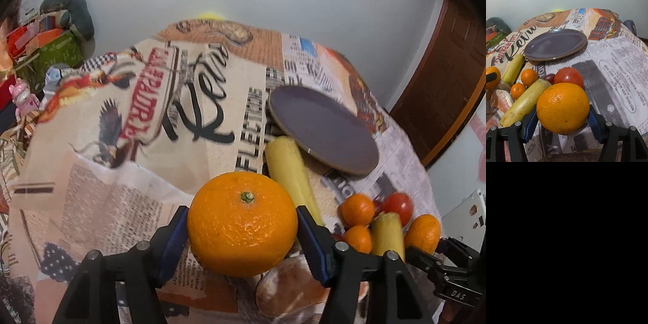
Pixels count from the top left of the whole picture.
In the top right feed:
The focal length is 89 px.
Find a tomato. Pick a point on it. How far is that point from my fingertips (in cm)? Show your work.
Where the fingertips would meet: at (563, 108), depth ≈ 12.9 cm
Tomato: at (569, 77), depth ≈ 13.1 cm
Forward = object depth − fingertip depth = 13.1 − 12.9 = 0.2 cm
Right of the fingertips ≈ 0.8 cm
Down from the fingertips ≈ -4.7 cm
Straight-line distance = √(forward² + right² + down²) = √(0.2² + 0.8² + (-4.7)²) = 4.8 cm
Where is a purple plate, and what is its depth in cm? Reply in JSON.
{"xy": [555, 45], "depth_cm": 25.4}
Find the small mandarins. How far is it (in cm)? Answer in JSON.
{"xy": [529, 77], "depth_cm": 16.1}
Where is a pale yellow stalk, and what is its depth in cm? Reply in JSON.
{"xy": [525, 102], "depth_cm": 11.9}
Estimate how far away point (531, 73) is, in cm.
16.5
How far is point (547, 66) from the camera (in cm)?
20.5
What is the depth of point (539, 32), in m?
0.372
